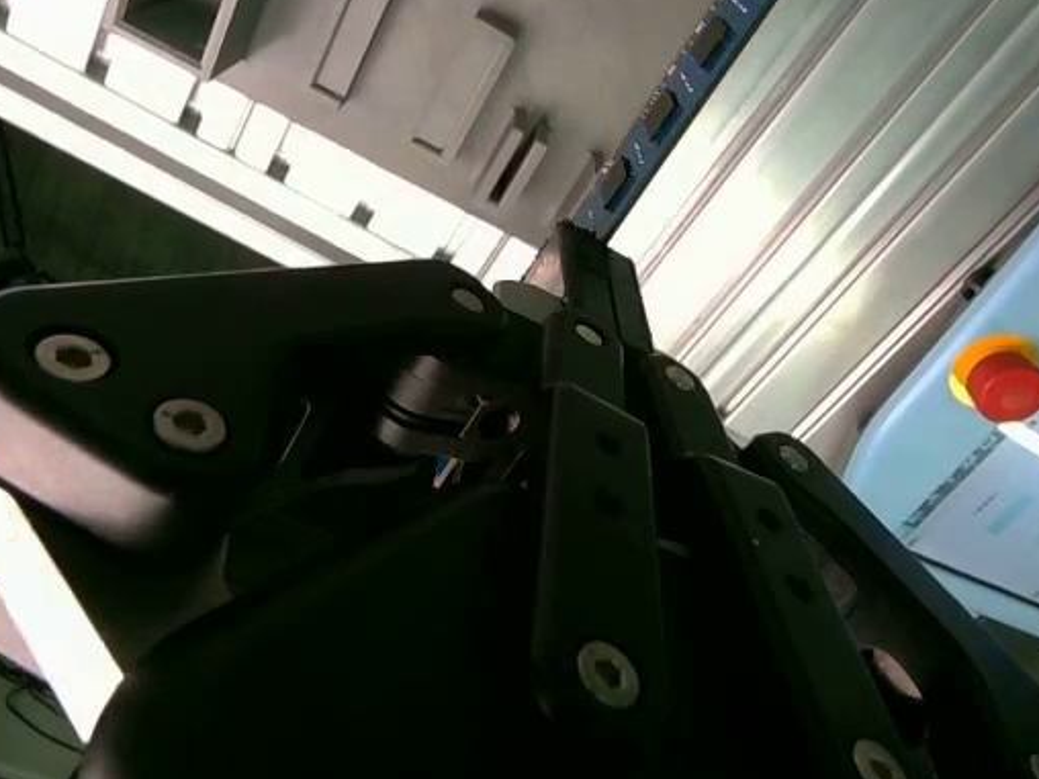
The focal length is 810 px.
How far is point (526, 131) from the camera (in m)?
0.32
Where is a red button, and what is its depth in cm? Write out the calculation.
Pixel: (1009, 387)
Edge pixels: (980, 360), (1034, 414)
Span in the image = sqrt((1034 - 980)^2 + (414 - 360)^2) = 76 px
Physical span ≈ 3.0 cm
Distance = focal length * physical span / span in the image = 810 * 3.0 / 76 = 32.0 cm
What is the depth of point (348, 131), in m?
0.33
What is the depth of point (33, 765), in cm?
179.9
